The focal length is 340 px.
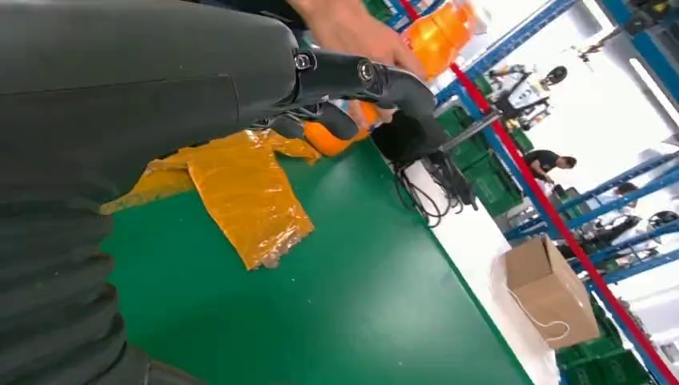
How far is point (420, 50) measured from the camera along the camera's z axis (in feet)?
1.41

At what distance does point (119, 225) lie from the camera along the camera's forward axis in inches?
10.41

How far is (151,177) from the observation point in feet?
0.99

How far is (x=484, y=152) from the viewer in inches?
83.23

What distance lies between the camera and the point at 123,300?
24.1cm
